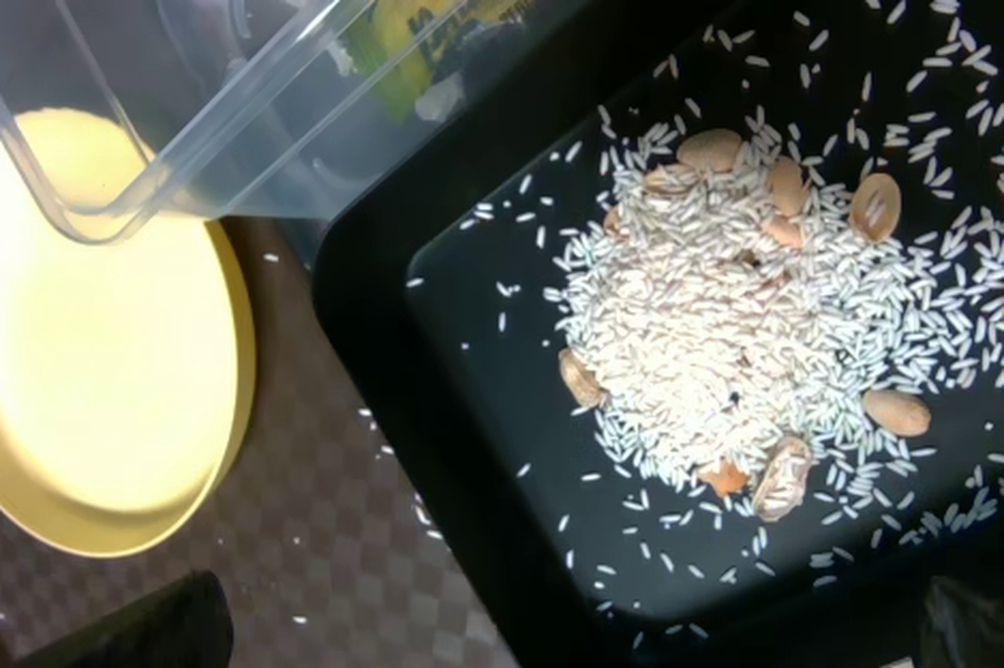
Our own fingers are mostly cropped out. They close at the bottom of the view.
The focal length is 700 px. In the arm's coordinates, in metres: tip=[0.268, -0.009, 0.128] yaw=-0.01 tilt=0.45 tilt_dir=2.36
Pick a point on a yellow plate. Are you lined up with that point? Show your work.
Yellow plate: at (90, 339)
Spot straight below the gripper: (705, 444)
Offset right in the image ≈ -0.271 m
Offset up in the image ≈ 0.028 m
Image right, in the arm's axes = (cos(yaw), sin(yaw)) = (cos(-0.01), sin(-0.01)) = (1.000, -0.010)
Image up, in the arm's axes = (-sin(yaw), cos(yaw)) = (0.010, 1.000)
Move = offset right × image right + offset up × image up = -0.271 × (1.000, -0.010) + 0.028 × (0.010, 1.000) = (-0.271, 0.031) m
New position = tip + move = (0.268, -0.009) + (-0.271, 0.031) = (-0.003, 0.022) m
Length of the move = √((-0.271)² + 0.031²) = 0.273 m
Lined up (within 0.02 m)? 0.273 ≥ 0.02, so no
